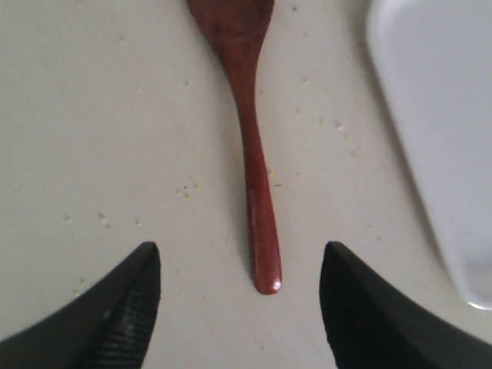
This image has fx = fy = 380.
does the tool need to go right to center on the white tray near <431, 45>
True or false?
true
How should the jaws travel relative to themselves to get to the wooden spoon near <233, 24>?
left 0.1 in, up 2.9 in, forward 3.1 in
Which way is the handle near <264, 240>, left or right of the gripper jaws?
right
